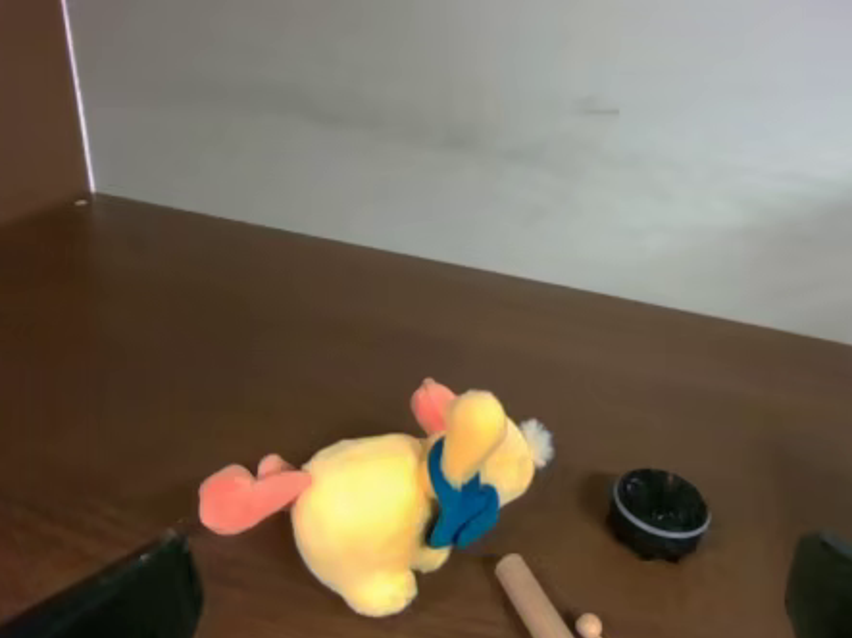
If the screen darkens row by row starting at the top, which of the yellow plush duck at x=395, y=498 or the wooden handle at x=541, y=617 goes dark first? the yellow plush duck
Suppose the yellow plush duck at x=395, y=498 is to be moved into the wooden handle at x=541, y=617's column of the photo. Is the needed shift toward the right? yes
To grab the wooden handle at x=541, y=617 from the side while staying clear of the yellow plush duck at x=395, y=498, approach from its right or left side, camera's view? right
